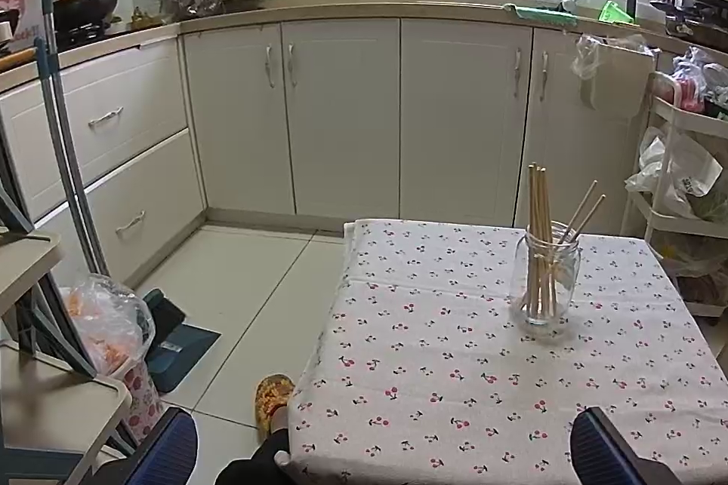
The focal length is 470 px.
[request] What is the true length of the jar at (545,265), not its size in pixels? [meters] A rough figure will do.
[reply] 0.15 m, roughly.
[request] Estimate the camera's range to the jar at (545,265). [meters] A rough figure will do.
[reply] Somewhere near 0.54 m.
[request] From where the camera stands, is the cherry-print cloth at (428,415) or the plastic bag at (113,323) closer?
[reply] The cherry-print cloth is closest.
